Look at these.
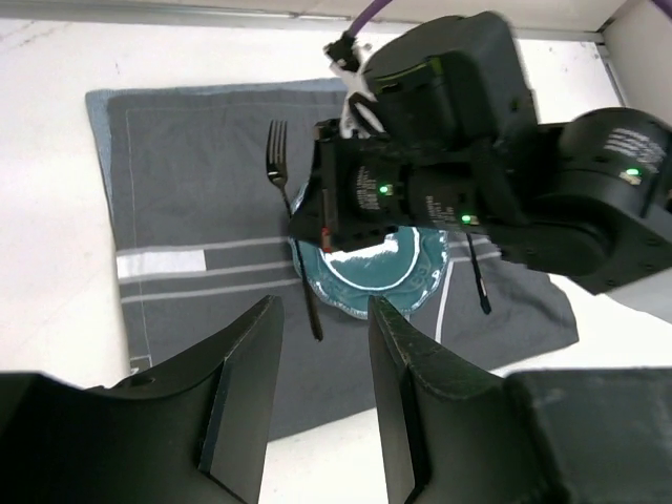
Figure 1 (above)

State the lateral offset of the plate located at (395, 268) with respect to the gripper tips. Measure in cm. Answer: right 8
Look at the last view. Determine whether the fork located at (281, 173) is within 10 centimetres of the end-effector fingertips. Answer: nope
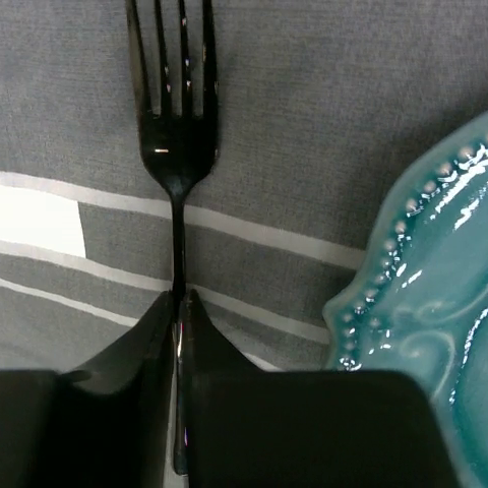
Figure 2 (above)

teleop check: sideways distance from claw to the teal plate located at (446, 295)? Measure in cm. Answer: right 7
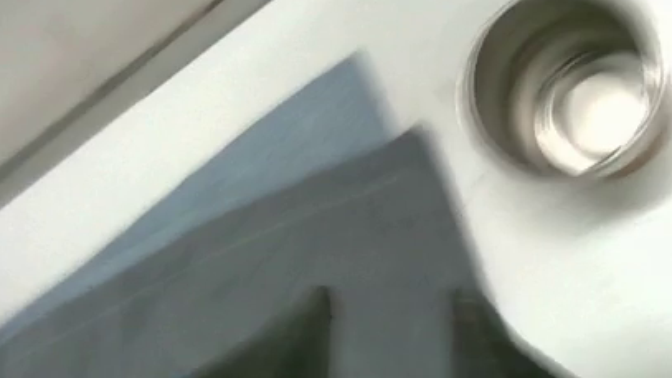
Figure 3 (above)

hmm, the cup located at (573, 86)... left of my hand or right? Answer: right
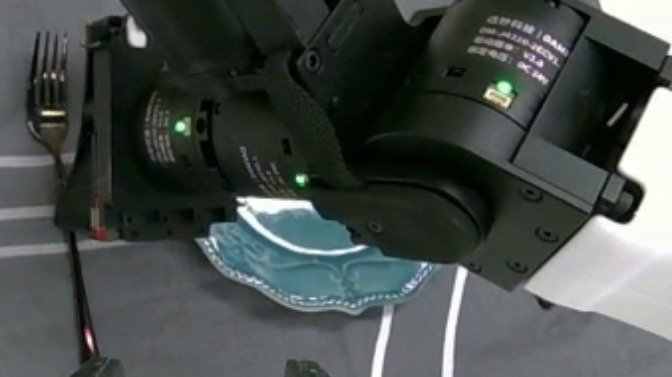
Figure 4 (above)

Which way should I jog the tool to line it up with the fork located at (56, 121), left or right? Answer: left
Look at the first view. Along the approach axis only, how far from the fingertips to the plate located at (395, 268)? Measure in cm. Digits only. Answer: 23
